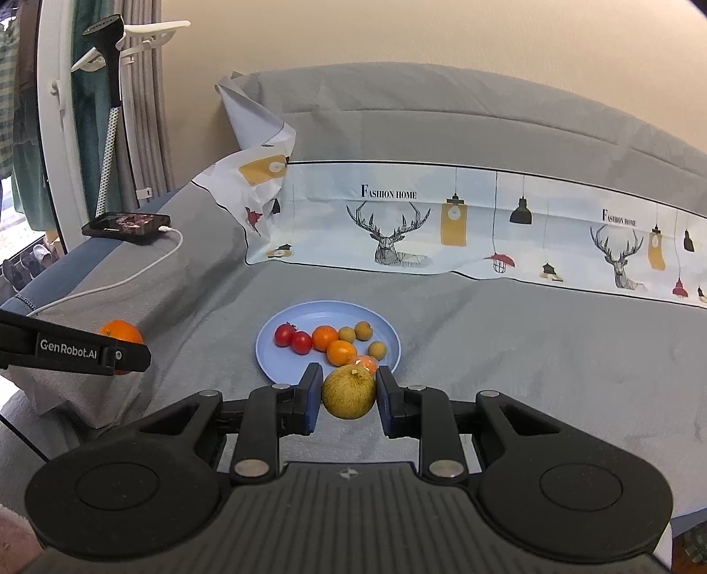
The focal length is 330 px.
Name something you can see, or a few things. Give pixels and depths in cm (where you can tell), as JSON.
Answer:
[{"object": "round yellow-green fruit", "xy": [349, 393], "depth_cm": 12.3}, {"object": "deer-print pillow", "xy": [442, 221], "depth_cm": 74.0}, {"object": "grey bedcover", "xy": [530, 353], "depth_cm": 46.1}, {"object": "white cable", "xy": [133, 277]}, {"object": "phone", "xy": [126, 224], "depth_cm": 42.4}, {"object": "blue plate", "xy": [270, 353], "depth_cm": 45.4}]

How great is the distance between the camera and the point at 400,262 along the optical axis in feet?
2.242

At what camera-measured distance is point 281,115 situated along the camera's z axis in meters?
0.697

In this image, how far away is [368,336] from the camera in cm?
48.4

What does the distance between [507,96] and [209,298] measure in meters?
0.775

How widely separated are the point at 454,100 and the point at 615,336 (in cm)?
60.6

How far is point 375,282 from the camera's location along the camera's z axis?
0.621 metres

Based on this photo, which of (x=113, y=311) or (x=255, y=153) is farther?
(x=255, y=153)

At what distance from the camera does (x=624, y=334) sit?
0.480 meters

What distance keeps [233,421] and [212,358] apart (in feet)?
1.281

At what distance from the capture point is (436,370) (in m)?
0.433

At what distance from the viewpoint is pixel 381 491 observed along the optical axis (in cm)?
5.2

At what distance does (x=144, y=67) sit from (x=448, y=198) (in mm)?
1030

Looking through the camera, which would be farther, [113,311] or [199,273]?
[199,273]

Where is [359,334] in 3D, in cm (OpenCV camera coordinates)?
(1.3, 5.6, 48.5)

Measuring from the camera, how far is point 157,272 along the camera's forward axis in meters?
0.398

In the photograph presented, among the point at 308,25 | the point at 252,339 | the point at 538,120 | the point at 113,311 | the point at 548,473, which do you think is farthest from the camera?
the point at 308,25

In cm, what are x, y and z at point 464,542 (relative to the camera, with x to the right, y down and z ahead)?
(1.7, 3.7, 3.8)
